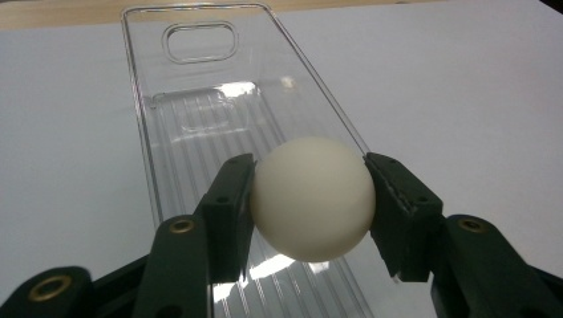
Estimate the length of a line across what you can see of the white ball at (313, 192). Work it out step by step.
Physical size ≈ 3.4 cm
Edge pixels: (313, 138), (313, 261)
Size in pixels = 261 - 138 = 123 px
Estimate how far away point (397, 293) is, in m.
0.178
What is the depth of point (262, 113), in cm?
24.9
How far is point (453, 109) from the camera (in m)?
0.295
